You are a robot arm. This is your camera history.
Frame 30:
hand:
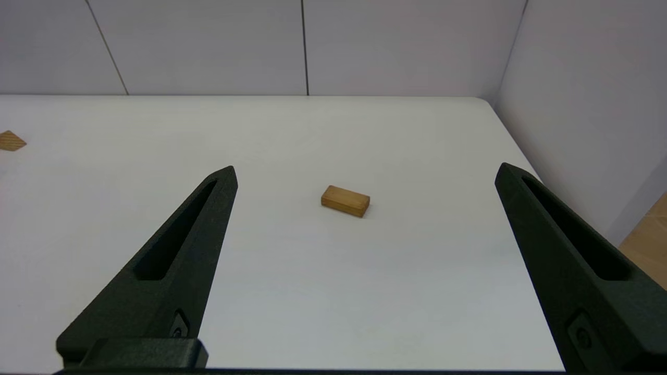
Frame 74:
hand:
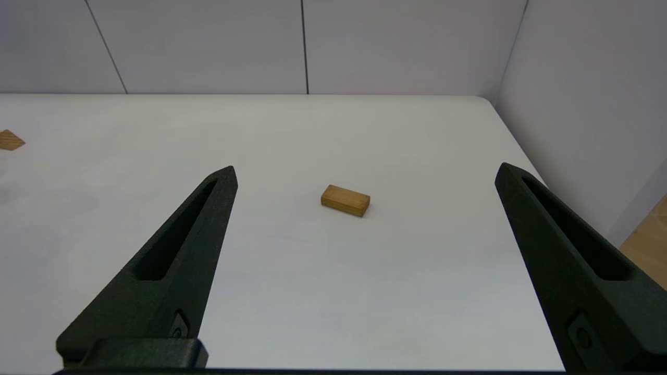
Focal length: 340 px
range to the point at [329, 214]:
17.2 in
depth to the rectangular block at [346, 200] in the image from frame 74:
17.1 in
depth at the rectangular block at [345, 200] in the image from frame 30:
17.2 in
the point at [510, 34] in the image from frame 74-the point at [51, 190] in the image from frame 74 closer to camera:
the point at [51, 190] in the image from frame 74
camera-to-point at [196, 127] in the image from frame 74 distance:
24.4 in
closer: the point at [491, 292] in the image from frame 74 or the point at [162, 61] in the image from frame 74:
the point at [491, 292] in the image from frame 74
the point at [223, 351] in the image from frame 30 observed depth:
11.9 in
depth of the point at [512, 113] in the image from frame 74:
25.3 in
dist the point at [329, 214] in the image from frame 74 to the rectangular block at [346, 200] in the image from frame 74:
1.1 in
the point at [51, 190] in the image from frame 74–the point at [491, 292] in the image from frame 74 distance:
23.6 in
